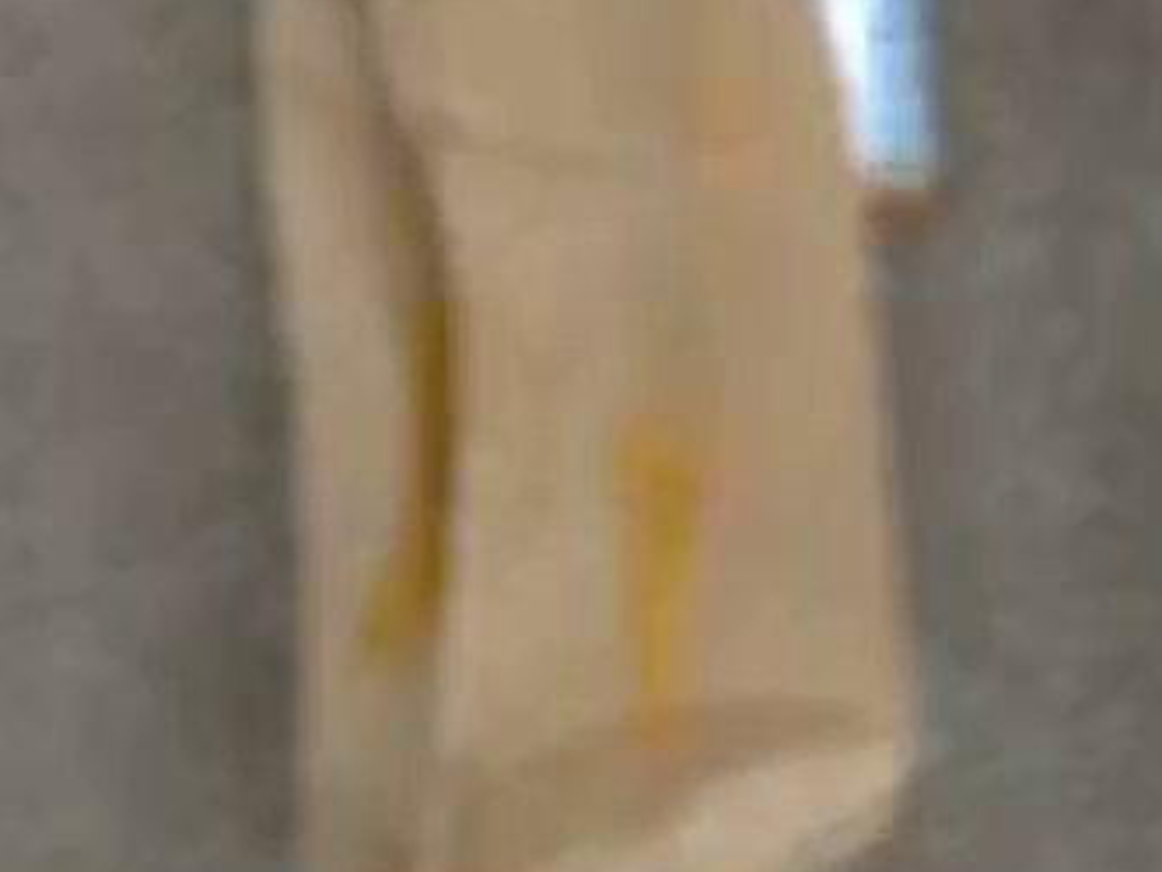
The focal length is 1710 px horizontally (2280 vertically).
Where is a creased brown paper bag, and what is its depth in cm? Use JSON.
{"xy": [603, 702], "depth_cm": 29.2}
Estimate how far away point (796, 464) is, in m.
0.299
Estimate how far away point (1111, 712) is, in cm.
35.4
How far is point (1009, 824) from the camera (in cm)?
35.5
